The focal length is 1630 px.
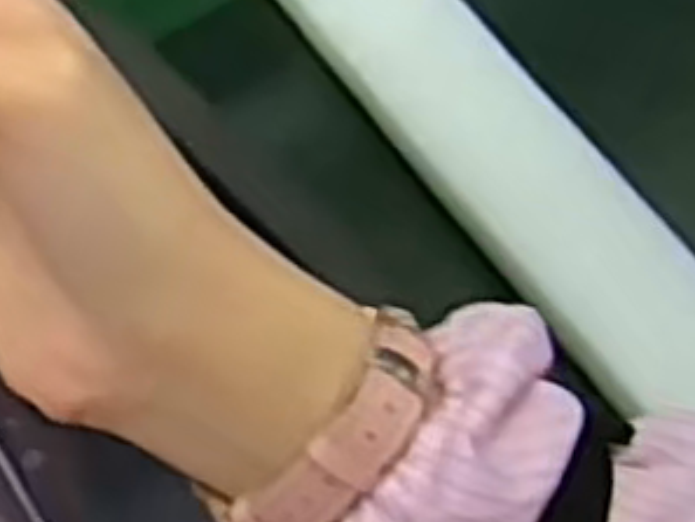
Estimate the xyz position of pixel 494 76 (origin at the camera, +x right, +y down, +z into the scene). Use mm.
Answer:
(58, -73, 641)

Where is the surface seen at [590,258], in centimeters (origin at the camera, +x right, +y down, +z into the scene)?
(9.0, -0.1, 60.2)

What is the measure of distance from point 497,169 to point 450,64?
5.2cm

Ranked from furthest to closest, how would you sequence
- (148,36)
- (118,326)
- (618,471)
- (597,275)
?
(148,36), (597,275), (618,471), (118,326)

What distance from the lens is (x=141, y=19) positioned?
0.674 meters

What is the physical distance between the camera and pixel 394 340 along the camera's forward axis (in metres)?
0.354

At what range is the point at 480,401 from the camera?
335 mm

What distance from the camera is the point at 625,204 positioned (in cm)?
60.5

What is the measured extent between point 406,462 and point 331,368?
0.082ft

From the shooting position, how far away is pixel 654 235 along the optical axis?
23.59 inches

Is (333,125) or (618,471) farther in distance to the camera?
(333,125)

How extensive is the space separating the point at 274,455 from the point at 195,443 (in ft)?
0.059

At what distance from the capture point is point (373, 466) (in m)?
0.342

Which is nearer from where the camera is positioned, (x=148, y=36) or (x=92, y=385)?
(x=92, y=385)

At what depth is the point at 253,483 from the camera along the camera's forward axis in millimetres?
350

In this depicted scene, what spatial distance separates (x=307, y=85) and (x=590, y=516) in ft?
1.118

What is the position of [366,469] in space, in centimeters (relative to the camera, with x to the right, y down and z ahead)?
(0.4, 4.3, 34.2)

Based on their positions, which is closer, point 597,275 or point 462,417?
point 462,417

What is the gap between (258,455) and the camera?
13.58 inches

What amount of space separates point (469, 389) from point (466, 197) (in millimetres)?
286

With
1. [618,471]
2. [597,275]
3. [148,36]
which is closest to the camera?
[618,471]

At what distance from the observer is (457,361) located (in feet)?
1.156

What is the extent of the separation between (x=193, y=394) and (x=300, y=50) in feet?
1.202
